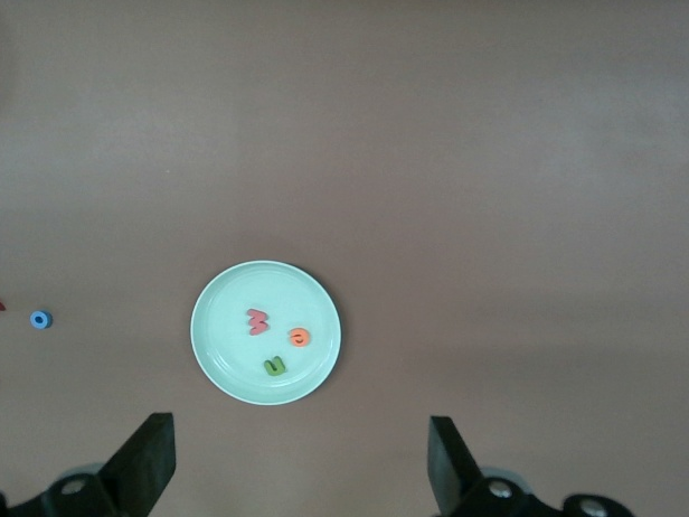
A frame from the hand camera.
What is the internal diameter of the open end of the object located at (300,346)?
18.8cm
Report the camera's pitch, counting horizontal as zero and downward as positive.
82°
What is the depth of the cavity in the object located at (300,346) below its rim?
1.9cm
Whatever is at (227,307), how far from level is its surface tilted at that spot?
7°
